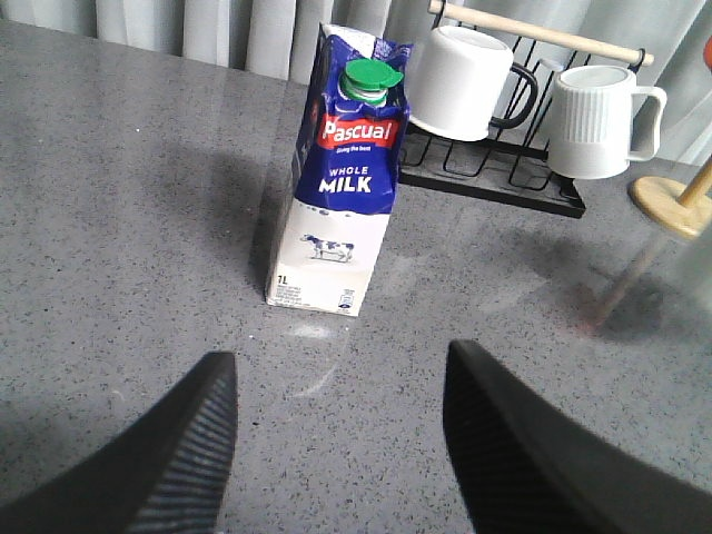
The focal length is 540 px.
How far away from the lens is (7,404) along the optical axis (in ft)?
1.050

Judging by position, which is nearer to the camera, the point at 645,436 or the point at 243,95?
the point at 645,436

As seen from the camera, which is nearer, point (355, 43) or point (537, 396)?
point (537, 396)

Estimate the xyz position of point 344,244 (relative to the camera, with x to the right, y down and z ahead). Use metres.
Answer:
(-0.009, 0.001, 0.383)

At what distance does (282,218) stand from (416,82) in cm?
24.1

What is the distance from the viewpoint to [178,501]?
0.079 m

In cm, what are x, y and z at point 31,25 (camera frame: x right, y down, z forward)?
(-39.7, -26.5, 67.0)

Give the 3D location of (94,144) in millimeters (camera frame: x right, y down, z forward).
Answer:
(-251, -94, 526)

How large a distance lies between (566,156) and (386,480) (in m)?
0.404

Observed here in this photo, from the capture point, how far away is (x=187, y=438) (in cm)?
8.4

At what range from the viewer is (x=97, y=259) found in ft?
1.374

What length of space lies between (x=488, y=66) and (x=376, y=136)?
0.231 m

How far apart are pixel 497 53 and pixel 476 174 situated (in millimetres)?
160

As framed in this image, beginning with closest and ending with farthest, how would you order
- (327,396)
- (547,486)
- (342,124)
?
(547,486)
(342,124)
(327,396)

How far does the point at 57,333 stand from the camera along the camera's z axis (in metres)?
0.363

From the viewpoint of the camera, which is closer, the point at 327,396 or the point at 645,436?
the point at 327,396

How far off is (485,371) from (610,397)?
398 millimetres

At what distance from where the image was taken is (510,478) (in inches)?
3.23

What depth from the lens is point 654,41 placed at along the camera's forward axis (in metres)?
0.739

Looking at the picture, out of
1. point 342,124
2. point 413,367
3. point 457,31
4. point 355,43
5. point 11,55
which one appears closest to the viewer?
point 342,124

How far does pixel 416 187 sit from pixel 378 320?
0.218 m

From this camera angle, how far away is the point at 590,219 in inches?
25.77

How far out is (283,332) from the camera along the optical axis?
1.340 ft
